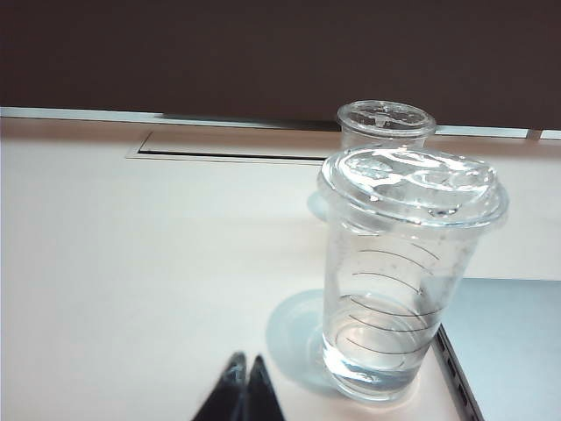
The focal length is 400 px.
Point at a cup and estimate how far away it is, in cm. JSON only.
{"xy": [412, 210], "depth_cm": 17.9}
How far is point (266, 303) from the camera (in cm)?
33.2
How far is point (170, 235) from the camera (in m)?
0.408
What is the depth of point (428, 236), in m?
0.180
